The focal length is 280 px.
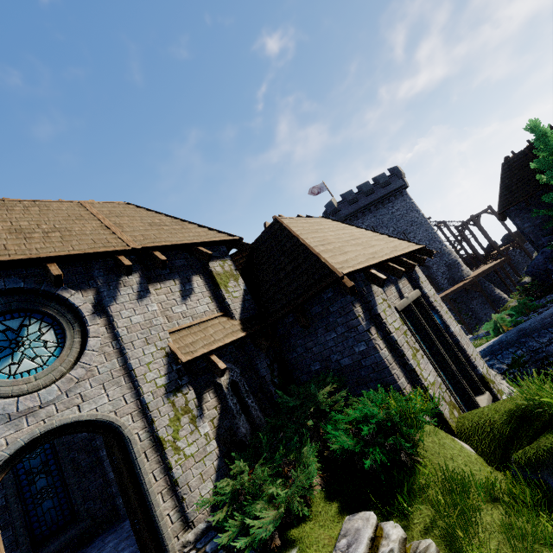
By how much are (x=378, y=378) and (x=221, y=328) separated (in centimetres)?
411

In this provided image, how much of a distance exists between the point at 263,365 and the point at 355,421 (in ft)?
10.5

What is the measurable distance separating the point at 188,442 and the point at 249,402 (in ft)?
5.68

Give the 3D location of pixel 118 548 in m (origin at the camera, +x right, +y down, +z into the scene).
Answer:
(-3.61, 6.23, 6.34)

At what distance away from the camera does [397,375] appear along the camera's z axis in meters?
6.34

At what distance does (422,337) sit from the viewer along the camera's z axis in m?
8.43

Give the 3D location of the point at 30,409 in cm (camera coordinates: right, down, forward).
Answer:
(-408, 220, 459)

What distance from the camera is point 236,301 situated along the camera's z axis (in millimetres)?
8234

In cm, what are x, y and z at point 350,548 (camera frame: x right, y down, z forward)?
(93, 341, 347)

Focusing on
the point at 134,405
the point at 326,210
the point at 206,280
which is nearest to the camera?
the point at 134,405

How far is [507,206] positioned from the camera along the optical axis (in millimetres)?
19984

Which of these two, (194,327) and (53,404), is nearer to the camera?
(53,404)

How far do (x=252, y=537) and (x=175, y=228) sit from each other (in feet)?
25.1

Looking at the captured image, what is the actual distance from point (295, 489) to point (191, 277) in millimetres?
5661

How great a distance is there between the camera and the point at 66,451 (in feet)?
27.6

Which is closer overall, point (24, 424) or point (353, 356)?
point (24, 424)

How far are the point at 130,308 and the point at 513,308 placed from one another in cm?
2326

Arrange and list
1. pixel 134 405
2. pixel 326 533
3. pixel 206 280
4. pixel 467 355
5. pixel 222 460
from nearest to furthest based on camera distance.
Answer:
pixel 326 533
pixel 134 405
pixel 222 460
pixel 206 280
pixel 467 355

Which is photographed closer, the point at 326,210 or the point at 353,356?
the point at 353,356

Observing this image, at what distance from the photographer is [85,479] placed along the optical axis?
8.53 meters

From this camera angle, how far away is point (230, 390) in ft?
22.3

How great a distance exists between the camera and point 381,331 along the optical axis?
22.6ft

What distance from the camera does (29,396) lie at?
4.64 m
